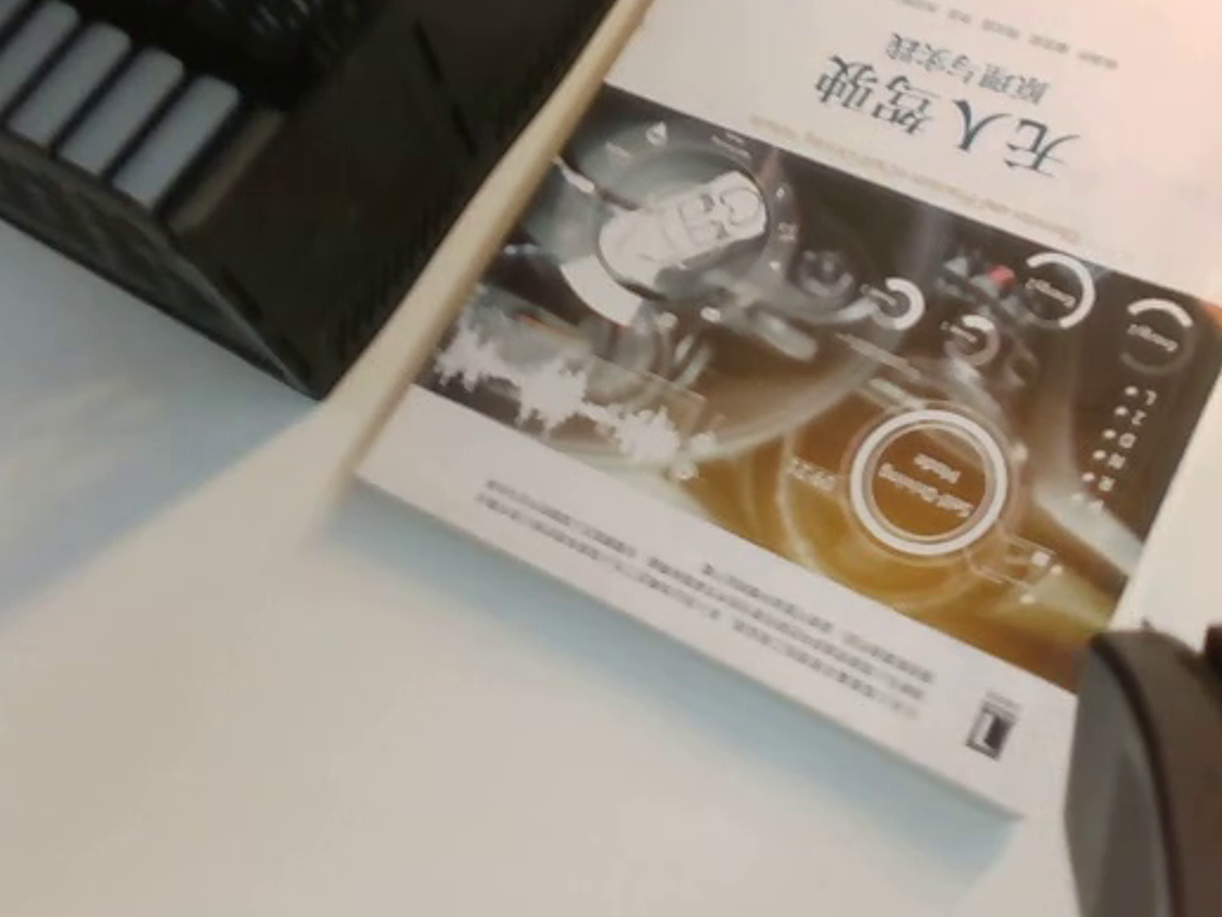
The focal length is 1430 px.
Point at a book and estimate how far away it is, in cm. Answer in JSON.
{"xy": [827, 370], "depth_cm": 36.6}
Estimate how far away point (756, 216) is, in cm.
38.6
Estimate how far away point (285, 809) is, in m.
0.36
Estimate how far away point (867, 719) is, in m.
0.34
